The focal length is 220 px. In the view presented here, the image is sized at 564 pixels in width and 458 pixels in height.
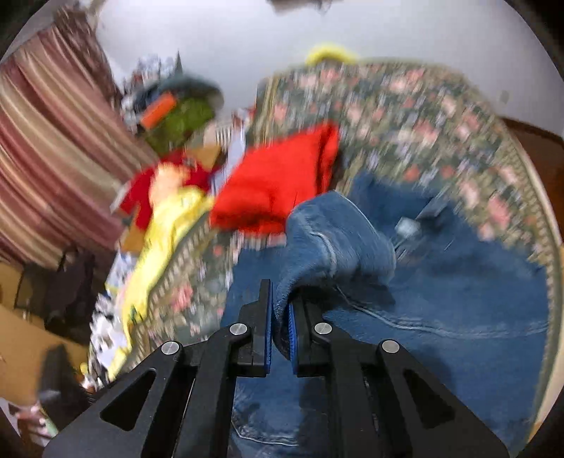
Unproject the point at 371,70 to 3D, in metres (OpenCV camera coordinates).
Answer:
(0.292, -0.497, 0.475)

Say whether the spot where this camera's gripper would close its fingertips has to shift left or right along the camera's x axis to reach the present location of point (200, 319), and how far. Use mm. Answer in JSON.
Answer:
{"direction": "left", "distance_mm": 120}

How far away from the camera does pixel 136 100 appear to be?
114.5 centimetres

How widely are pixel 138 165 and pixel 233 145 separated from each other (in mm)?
1324

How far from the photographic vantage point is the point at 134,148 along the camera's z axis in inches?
53.57

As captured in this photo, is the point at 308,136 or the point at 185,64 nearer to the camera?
the point at 308,136

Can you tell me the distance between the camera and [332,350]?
66 millimetres

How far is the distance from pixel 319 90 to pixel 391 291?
528mm

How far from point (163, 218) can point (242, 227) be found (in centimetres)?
21.4

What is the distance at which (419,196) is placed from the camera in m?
0.225

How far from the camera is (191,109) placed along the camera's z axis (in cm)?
132.8

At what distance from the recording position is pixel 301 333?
3.18 inches

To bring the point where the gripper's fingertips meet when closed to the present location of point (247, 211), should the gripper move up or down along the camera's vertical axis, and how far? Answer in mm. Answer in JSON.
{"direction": "up", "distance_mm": 74}

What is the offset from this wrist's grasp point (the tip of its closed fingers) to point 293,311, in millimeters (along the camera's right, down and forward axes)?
(7, -1, -35)

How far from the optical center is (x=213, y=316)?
1.028 feet

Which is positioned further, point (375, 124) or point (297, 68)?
point (297, 68)

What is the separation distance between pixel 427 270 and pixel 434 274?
0.011 m

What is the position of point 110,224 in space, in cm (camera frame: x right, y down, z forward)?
(-120.7, -6.8, 125.8)

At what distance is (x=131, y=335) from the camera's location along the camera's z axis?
1.073 ft

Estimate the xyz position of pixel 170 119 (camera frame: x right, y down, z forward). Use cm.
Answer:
(-71.4, -77.9, 120.5)

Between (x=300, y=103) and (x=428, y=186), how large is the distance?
1.291ft

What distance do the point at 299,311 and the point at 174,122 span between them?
1.561m

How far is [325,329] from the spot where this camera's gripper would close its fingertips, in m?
0.054

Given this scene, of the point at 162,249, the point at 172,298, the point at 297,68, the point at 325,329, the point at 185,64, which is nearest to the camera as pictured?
the point at 325,329

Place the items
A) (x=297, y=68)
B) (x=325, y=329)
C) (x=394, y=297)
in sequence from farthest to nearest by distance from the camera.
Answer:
(x=297, y=68) > (x=394, y=297) > (x=325, y=329)

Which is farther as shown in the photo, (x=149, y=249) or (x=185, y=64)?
(x=185, y=64)

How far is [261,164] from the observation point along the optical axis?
415mm
